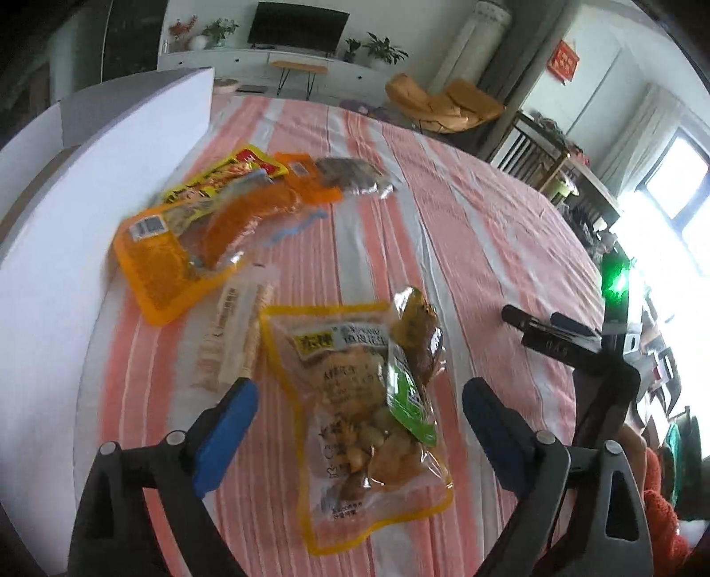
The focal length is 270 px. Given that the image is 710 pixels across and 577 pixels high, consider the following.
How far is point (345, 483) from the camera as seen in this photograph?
11.8cm

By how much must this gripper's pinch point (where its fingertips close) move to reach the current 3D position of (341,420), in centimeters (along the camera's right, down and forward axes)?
(-0.9, 2.5, 0.2)

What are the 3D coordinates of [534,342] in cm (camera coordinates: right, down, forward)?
(14.3, 3.0, 18.9)

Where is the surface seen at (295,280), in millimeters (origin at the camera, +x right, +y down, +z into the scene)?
(-47, -19, 198)

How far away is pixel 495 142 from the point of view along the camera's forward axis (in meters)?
1.866

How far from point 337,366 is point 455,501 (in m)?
0.125

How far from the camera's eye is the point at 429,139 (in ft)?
1.652

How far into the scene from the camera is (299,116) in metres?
0.375

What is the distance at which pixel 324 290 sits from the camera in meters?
0.202

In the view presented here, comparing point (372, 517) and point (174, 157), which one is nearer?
point (372, 517)

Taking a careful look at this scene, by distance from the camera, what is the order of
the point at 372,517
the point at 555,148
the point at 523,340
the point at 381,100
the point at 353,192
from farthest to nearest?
the point at 381,100 > the point at 555,148 > the point at 353,192 > the point at 523,340 > the point at 372,517

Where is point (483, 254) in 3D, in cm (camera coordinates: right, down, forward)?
(15.3, -6.4, 30.8)

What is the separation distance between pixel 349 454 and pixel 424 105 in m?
1.965

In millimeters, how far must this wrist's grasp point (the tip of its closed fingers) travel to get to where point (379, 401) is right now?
23

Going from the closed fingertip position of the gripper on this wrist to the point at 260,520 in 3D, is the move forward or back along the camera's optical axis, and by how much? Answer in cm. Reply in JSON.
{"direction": "back", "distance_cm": 2.5}

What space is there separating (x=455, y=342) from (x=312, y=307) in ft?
0.390

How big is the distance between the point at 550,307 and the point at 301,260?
0.317 meters

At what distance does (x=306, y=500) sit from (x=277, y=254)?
0.173 metres

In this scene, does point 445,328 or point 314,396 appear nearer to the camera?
point 314,396

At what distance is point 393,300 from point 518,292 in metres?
0.181

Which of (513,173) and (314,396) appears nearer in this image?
(314,396)

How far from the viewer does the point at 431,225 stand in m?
0.299

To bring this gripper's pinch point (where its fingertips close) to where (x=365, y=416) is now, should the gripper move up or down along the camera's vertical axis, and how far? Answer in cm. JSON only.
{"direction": "down", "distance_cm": 2.3}

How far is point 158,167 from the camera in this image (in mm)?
180

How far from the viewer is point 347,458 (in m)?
0.122

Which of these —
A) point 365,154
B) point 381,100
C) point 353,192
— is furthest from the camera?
point 381,100

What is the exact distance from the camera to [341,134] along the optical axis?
37.1 cm
